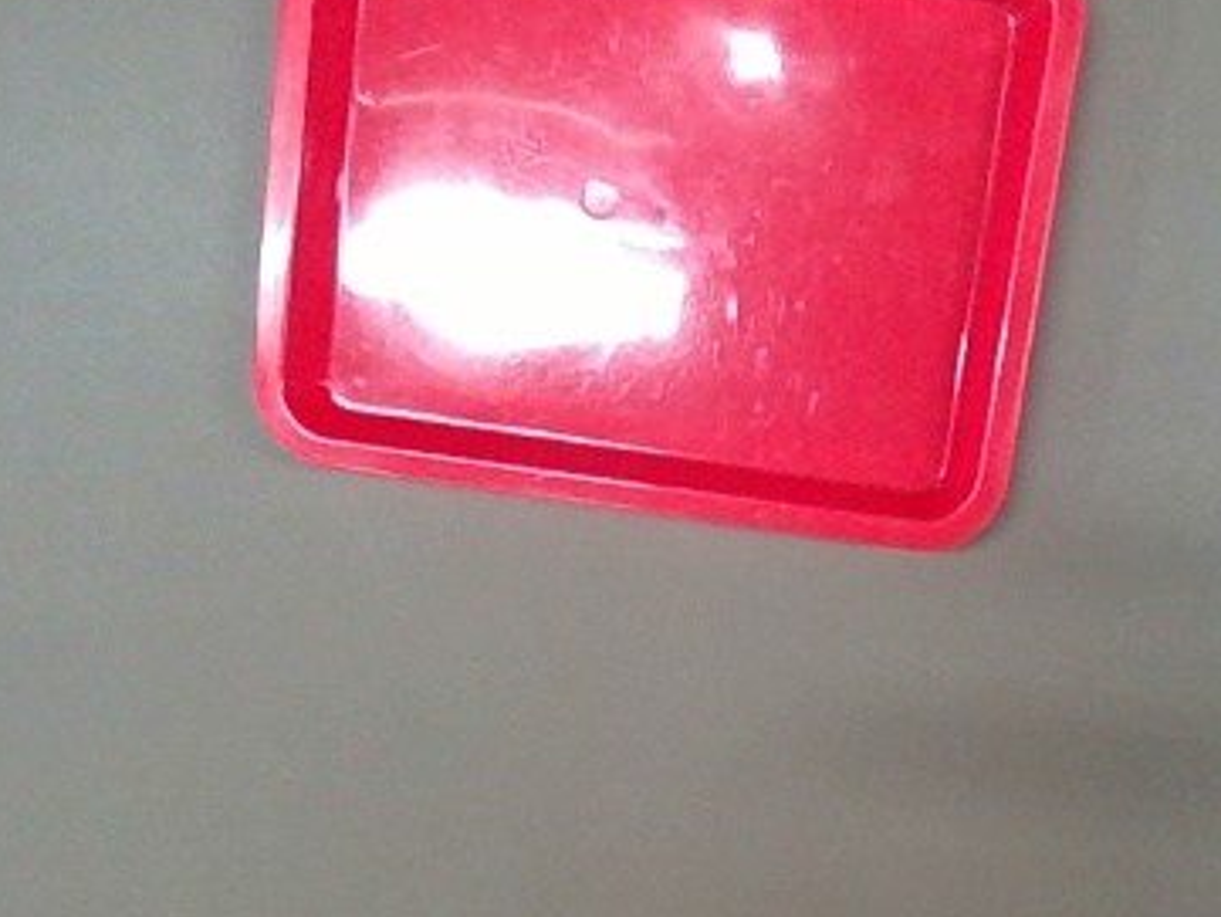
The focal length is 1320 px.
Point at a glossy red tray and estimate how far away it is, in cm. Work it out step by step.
Position in the image: (667, 167)
Endpoints: (272, 131), (1044, 251)
Size in the image = √((1044 − 272)² + (251 − 131)²) = 781 px
Physical size ≈ 33.3 cm
Distance = focal length × physical size / size in the image = 1320 × 33.3 / 781 = 56.3 cm
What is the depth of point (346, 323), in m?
0.593
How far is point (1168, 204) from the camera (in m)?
0.589
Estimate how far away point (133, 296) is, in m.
0.590
